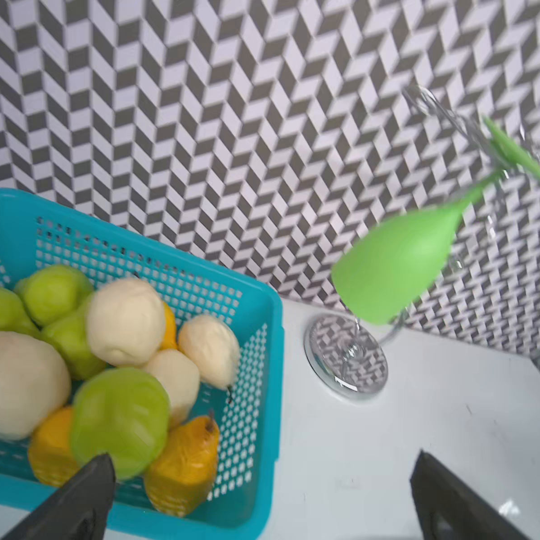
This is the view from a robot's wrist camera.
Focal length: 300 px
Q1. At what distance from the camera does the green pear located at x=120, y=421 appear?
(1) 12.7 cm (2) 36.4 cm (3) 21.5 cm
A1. 3

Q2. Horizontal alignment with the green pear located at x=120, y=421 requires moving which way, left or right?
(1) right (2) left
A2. 2

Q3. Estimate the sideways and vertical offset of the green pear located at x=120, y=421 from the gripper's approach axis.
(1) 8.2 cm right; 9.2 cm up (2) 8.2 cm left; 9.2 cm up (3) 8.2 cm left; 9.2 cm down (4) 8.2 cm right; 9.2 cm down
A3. 3

